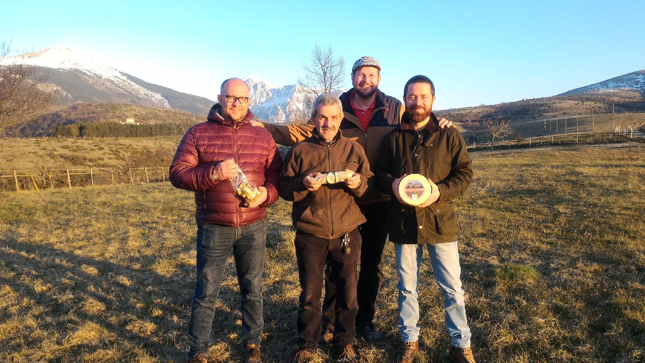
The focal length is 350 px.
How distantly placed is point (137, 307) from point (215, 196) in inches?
104

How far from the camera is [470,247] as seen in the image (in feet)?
22.2

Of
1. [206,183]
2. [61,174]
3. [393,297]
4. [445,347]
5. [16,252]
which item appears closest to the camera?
[206,183]

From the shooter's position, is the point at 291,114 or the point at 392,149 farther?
the point at 291,114

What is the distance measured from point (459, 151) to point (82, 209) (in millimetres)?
13089

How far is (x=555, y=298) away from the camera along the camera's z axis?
14.2 ft

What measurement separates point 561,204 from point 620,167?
35.4ft

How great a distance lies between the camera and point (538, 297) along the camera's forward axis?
4422 mm

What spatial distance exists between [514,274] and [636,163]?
1916cm

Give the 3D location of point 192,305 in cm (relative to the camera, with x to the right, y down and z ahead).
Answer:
(-120, 114, 320)

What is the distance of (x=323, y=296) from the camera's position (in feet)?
15.8

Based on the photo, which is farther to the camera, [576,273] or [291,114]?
[291,114]

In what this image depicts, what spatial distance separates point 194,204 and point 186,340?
9302 millimetres

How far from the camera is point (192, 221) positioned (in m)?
9.78

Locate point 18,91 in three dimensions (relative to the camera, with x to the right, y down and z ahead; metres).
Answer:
(-13.93, -4.13, 15.81)

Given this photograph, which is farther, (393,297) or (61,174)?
(61,174)

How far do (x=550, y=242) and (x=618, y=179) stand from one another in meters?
9.75

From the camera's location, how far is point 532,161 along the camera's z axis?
24.7 metres

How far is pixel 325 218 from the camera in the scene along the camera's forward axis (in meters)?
3.15

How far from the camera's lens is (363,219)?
11.1 feet

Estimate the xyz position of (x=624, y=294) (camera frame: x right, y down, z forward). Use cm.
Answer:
(373, 139, 429)

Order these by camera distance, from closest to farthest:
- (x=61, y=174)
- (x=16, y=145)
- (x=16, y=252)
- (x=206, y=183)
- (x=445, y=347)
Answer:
(x=206, y=183) < (x=445, y=347) < (x=16, y=252) < (x=61, y=174) < (x=16, y=145)

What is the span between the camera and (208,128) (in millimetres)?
3158
